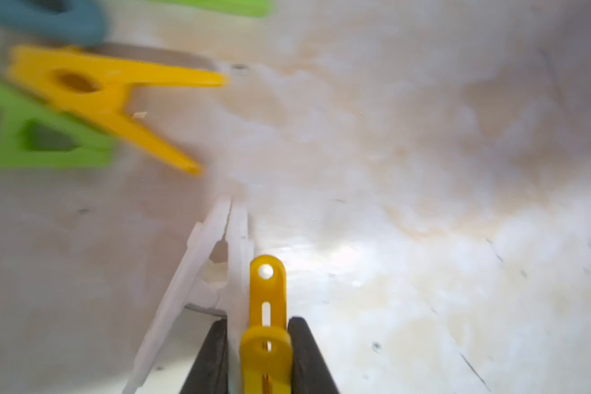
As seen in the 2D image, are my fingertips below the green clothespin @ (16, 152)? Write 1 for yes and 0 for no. 1
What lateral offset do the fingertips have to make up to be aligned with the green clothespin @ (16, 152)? left 63 millimeters
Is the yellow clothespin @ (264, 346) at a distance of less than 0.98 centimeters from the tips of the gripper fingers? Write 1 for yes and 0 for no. 0
